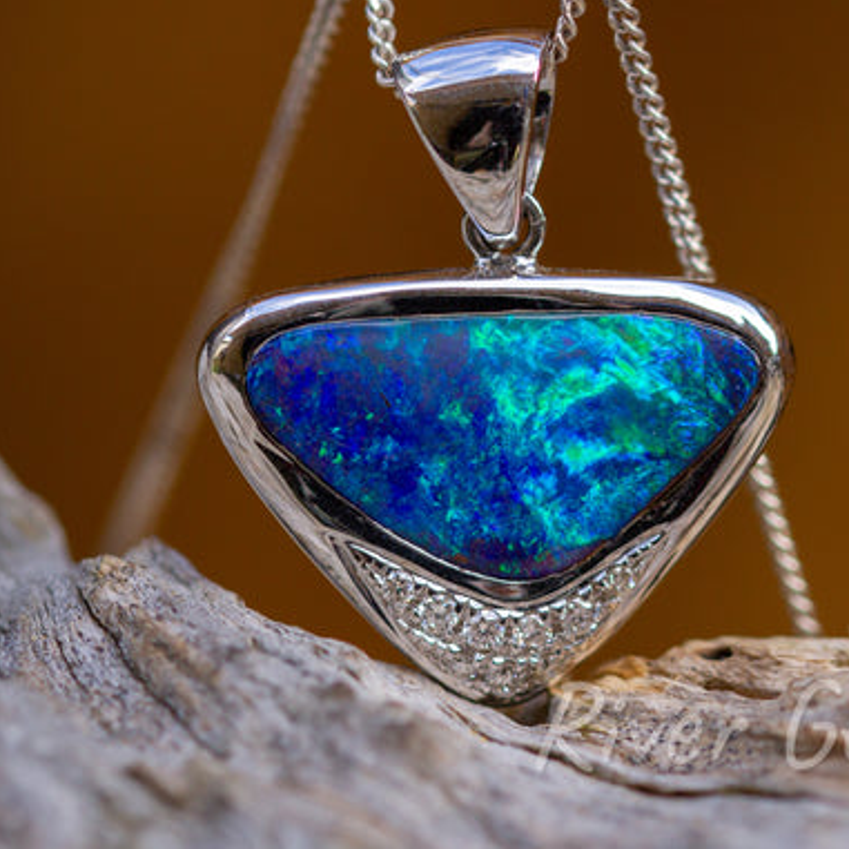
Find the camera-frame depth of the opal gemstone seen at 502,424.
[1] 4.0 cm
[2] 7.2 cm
2

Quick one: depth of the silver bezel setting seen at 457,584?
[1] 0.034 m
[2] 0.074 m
2

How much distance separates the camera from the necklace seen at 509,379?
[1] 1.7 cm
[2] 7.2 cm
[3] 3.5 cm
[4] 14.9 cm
2

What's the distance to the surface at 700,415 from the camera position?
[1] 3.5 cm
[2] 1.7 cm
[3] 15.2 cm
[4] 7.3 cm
4

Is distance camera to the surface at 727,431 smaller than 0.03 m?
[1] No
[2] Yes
1

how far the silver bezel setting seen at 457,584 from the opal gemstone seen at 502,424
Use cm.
0.7 cm.

